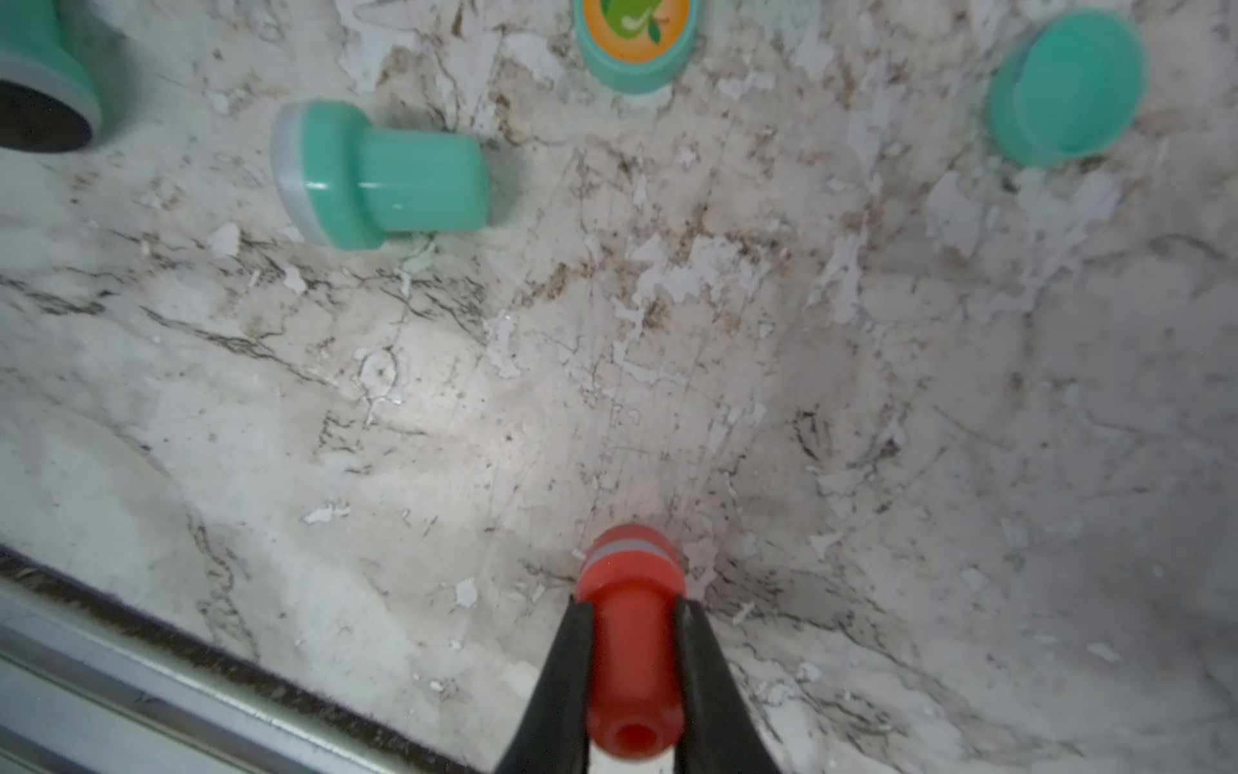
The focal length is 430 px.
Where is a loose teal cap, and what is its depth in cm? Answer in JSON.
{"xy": [1065, 88], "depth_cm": 9.2}
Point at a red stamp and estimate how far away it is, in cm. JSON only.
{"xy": [632, 644], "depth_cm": 7.9}
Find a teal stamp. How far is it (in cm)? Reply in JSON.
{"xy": [383, 177], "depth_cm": 8.3}
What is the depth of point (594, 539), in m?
0.112
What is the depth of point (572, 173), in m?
0.100
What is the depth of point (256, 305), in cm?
10.6
